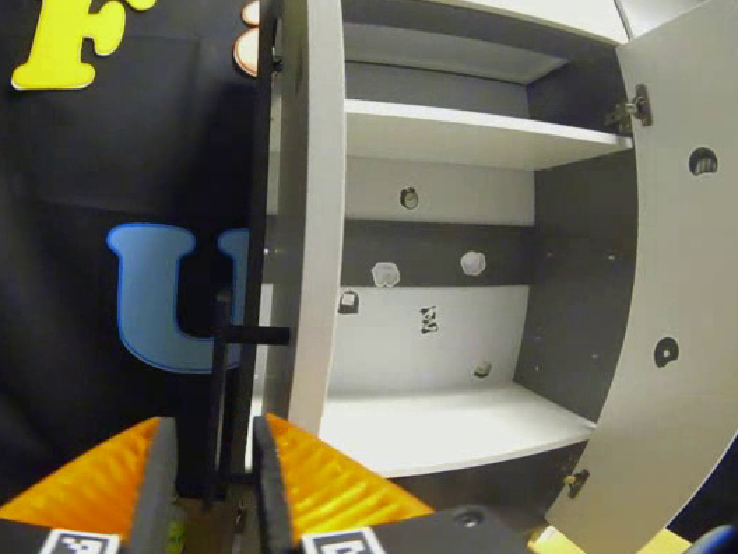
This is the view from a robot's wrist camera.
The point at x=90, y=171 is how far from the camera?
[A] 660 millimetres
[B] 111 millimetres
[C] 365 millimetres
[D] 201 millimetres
A
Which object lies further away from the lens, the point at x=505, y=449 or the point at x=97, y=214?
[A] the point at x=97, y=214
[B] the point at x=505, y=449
A
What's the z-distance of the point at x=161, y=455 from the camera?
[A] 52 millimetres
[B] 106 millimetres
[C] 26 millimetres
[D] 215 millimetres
B
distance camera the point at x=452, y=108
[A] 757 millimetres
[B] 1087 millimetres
A
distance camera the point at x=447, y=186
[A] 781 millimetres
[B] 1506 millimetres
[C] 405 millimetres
A
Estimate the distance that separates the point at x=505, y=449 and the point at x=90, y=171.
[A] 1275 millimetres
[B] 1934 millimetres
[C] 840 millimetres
C
